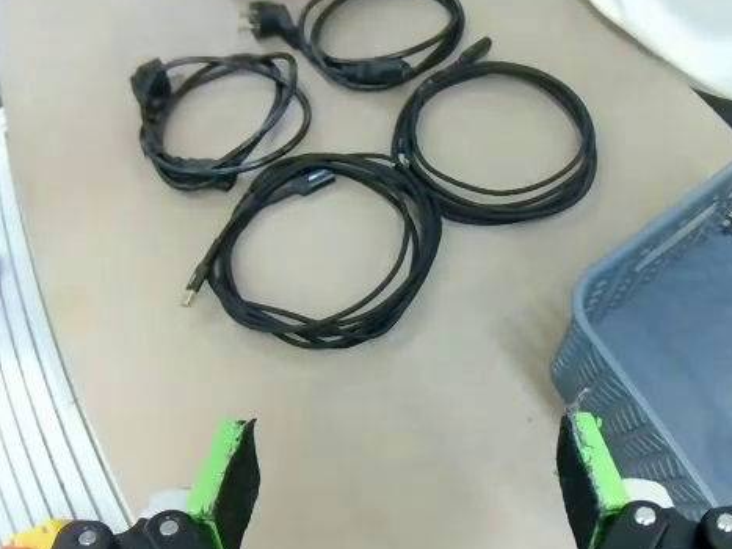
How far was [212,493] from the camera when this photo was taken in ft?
0.364

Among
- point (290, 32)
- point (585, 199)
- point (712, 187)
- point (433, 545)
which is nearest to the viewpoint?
point (712, 187)

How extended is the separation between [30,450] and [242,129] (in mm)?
427

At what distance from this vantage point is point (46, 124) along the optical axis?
53.0cm

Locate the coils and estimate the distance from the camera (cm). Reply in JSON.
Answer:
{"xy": [326, 243], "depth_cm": 43.4}

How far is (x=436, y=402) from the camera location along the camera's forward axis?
37.7 cm

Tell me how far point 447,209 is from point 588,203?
11.4 centimetres

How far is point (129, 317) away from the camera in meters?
0.430

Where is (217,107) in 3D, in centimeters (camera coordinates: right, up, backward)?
(-14.1, 15.4, -50.3)

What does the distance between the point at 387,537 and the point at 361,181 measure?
0.876 feet

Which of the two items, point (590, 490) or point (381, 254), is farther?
point (381, 254)

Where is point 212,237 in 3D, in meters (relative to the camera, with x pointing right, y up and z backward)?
(-0.125, 0.029, -0.448)

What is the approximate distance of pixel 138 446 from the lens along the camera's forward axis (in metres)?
0.388

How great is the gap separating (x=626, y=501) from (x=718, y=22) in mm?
475

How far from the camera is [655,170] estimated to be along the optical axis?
0.428 meters

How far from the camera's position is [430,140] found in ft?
1.514

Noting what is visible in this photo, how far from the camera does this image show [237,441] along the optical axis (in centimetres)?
13.2

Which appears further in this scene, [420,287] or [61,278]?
[61,278]
